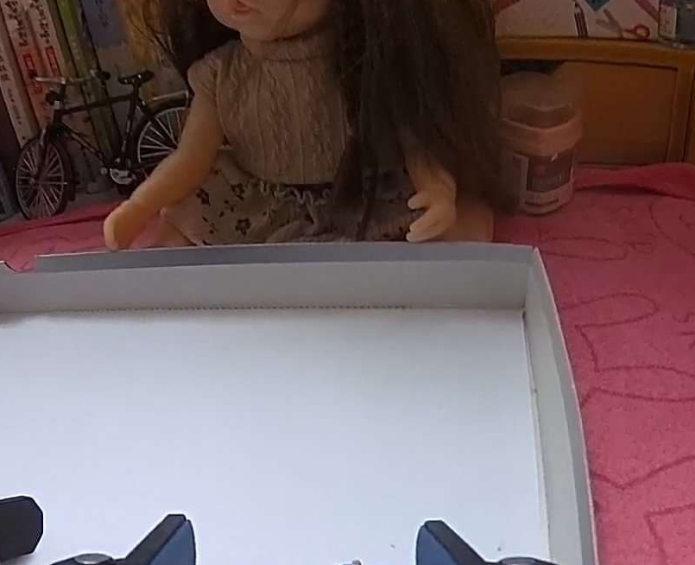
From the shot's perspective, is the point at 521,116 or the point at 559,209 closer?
the point at 521,116

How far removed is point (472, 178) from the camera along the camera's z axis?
32.0 centimetres

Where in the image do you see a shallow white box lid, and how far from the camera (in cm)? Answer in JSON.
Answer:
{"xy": [558, 378], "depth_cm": 21.7}

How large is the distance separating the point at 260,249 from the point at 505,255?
0.362ft

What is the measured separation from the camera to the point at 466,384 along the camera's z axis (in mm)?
256

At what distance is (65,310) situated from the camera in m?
0.326

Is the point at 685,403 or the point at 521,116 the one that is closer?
the point at 685,403

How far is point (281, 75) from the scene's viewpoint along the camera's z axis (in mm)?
313

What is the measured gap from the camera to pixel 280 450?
0.237 m

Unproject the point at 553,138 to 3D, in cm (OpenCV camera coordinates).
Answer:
(11.4, -8.2, 34.0)

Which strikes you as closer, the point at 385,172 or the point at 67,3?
the point at 385,172

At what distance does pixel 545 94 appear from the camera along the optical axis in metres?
0.348

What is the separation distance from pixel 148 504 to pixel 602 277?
0.790 ft

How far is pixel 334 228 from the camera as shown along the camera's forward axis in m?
0.346

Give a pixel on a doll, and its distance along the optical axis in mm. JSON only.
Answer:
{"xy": [303, 85], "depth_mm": 312}

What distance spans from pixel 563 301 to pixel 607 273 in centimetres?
3.7

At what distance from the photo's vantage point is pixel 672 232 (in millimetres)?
345

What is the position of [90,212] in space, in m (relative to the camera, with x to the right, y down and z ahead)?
(-0.176, -0.053, 0.420)

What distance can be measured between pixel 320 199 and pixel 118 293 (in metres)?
0.117
